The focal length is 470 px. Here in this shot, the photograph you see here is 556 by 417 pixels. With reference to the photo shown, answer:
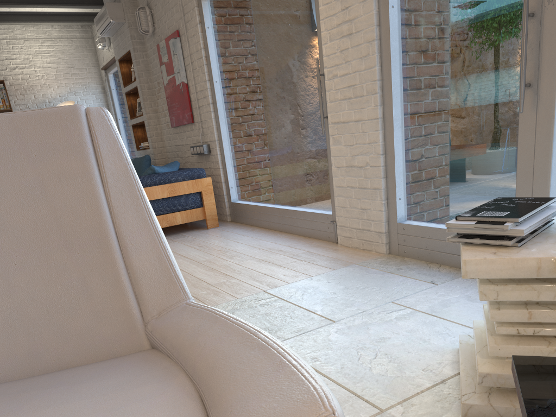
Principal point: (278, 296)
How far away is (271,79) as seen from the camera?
13.3 feet

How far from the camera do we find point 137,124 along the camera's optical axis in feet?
22.3

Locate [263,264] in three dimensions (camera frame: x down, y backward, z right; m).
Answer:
(-0.23, -3.41, -0.10)

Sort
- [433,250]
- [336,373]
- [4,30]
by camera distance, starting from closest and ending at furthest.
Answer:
[336,373] → [433,250] → [4,30]

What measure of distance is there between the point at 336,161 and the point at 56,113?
2544 millimetres

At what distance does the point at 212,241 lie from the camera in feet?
14.5

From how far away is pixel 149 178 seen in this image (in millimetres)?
4685

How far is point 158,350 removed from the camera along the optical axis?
44.0 inches

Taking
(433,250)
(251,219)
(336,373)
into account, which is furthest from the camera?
(251,219)

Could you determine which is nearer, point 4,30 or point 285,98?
point 285,98

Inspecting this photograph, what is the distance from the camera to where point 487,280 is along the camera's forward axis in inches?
52.8

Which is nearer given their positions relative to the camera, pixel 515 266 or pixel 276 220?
pixel 515 266

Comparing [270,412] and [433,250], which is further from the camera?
[433,250]

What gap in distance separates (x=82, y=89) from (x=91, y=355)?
8650 millimetres

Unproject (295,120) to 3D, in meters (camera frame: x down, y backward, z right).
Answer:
(-1.46, -3.92, 0.14)

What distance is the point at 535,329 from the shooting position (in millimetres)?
1353

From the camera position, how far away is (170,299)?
1147 mm

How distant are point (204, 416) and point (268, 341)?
169 millimetres

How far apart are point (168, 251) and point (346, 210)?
252 cm

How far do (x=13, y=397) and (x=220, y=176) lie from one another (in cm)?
454

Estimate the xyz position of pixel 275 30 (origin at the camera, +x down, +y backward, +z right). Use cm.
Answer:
(-215, -382, -2)

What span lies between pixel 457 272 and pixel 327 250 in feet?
3.67

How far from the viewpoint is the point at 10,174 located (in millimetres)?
1119
